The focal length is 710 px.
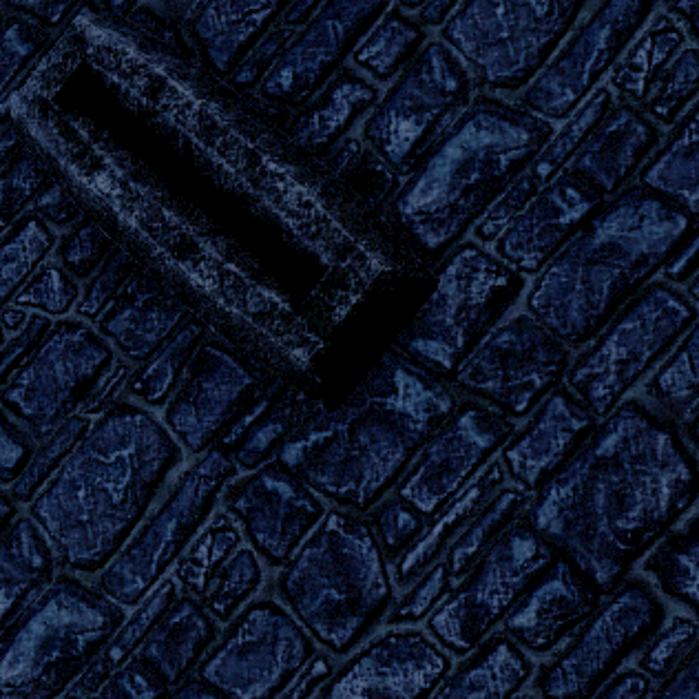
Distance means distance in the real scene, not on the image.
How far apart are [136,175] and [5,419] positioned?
160cm

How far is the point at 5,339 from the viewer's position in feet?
14.9

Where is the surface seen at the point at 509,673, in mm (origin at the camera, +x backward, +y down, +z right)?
(-3355, 1649, 814)

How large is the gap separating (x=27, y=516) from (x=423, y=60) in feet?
11.1

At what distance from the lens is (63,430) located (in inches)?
171

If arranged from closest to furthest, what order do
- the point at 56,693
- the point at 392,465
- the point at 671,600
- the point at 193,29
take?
the point at 671,600 → the point at 392,465 → the point at 56,693 → the point at 193,29

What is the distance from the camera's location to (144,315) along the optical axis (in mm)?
4293

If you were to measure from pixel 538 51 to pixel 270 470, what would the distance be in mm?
2646

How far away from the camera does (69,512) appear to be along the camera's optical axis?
4255 millimetres

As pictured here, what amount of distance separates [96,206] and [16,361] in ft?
3.35

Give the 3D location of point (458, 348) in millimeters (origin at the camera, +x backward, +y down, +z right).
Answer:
(-3700, 5, 594)

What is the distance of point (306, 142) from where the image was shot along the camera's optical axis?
4.15 metres

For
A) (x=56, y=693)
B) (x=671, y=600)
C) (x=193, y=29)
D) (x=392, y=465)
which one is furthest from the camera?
(x=193, y=29)

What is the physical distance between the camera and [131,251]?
431 cm

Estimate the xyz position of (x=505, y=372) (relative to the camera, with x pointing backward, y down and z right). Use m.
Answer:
(-3.60, 0.13, 0.82)

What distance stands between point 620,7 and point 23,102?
10.7 feet

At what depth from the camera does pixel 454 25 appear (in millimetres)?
3982

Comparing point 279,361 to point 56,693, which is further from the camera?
point 56,693

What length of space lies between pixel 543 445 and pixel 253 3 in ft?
9.74

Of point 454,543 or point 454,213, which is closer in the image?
point 454,543

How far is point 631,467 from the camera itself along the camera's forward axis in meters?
3.33

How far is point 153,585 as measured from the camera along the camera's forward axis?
4.03 metres

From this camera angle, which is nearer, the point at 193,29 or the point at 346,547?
the point at 346,547
